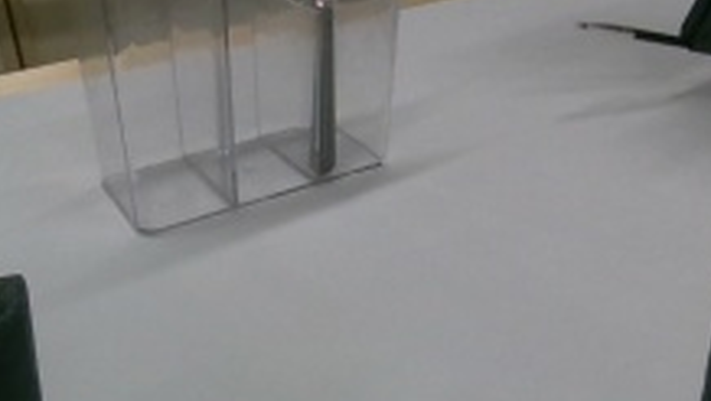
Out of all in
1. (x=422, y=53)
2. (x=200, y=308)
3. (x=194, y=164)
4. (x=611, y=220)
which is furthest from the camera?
(x=422, y=53)

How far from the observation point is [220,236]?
0.290 m

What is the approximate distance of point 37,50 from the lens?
4.801ft

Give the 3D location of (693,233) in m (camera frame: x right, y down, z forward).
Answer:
(0.141, 0.014, 0.308)

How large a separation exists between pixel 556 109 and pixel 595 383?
0.216 metres

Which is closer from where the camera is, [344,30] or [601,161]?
[344,30]

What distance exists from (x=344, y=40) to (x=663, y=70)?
0.858ft

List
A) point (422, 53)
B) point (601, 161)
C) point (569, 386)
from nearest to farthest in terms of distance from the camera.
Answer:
point (569, 386)
point (601, 161)
point (422, 53)

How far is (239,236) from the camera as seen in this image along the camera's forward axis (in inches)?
11.46

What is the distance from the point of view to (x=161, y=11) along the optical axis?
24.8 cm

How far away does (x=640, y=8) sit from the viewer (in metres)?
0.580

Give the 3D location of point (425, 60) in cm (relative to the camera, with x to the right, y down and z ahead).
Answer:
(4.4, -9.0, 47.2)

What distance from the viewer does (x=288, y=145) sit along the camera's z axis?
0.306 m

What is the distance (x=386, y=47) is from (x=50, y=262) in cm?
16.6

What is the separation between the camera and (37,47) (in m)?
1.461

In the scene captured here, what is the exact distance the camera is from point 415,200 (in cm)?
32.1

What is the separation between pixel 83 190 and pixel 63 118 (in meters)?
0.081

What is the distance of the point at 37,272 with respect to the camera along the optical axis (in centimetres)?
26.3

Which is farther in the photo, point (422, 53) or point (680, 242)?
point (422, 53)

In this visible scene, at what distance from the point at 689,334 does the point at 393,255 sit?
109 mm

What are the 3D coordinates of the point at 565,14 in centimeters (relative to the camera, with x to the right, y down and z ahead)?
(15.9, -14.1, 56.6)

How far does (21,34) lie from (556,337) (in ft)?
4.749

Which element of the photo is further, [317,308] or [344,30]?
[344,30]
